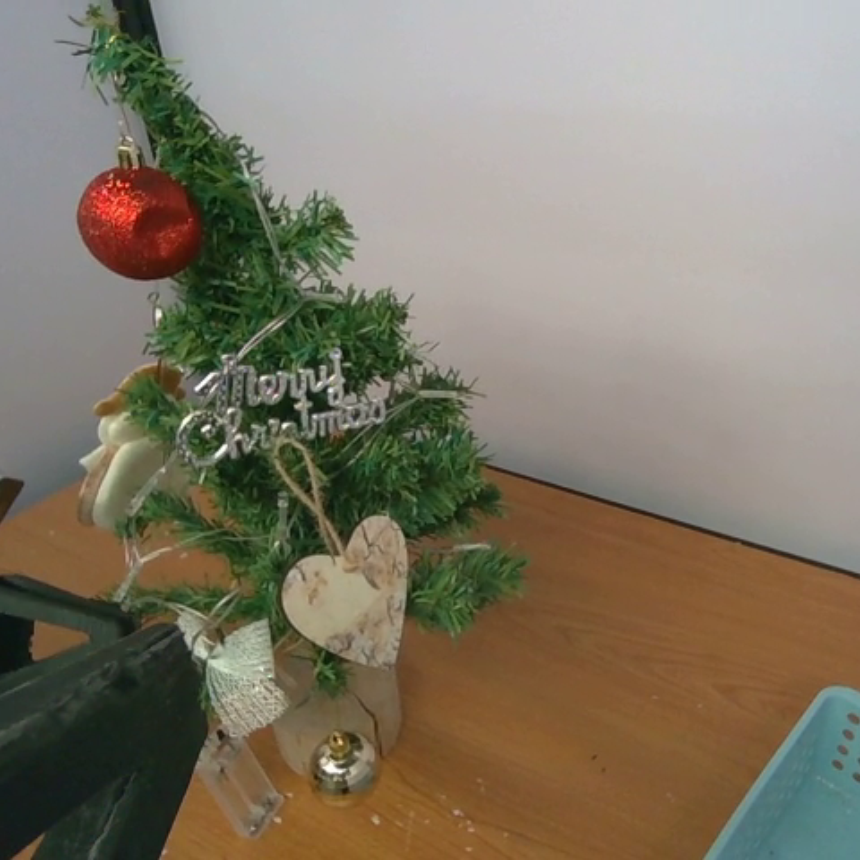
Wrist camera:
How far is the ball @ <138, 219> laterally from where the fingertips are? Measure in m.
Left by 0.171 metres.
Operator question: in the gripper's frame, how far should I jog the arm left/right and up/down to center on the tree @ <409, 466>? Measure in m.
Left by 0.070 metres and down by 0.121 metres.
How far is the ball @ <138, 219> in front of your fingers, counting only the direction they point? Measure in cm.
About 23.1 centimetres.
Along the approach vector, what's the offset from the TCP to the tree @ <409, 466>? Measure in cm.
About 25.3 centimetres.
